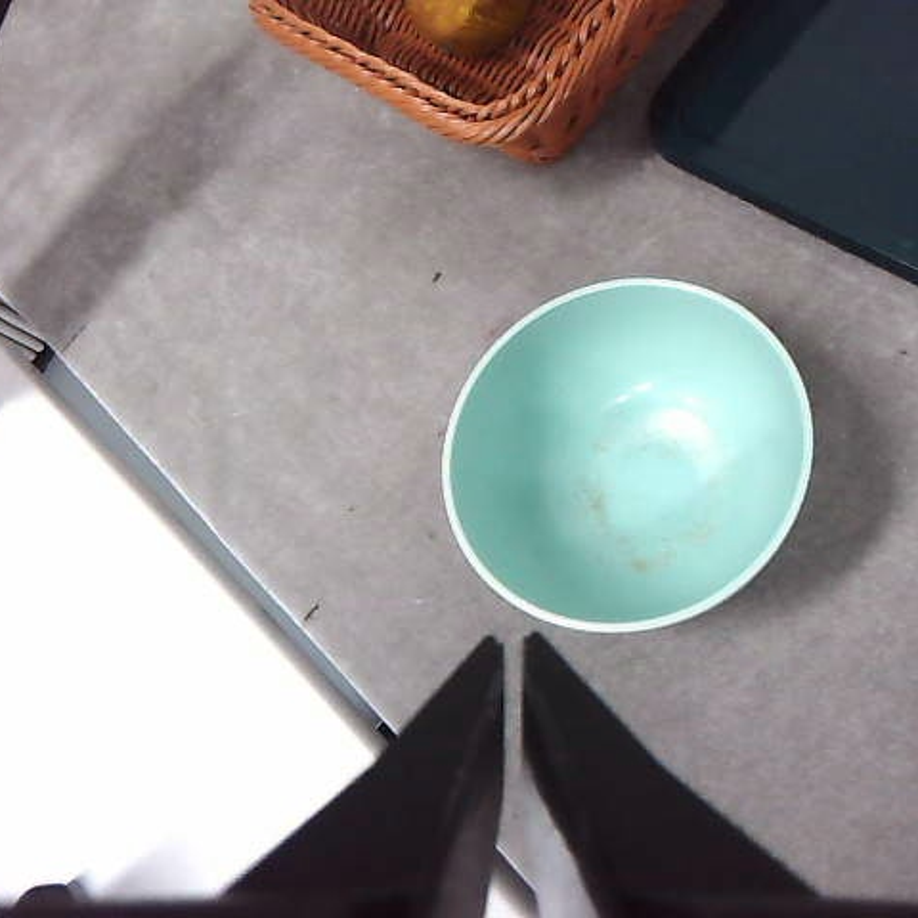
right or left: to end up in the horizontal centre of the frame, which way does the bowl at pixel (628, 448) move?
Left
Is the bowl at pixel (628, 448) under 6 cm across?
No
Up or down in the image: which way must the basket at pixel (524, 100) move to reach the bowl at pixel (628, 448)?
Down
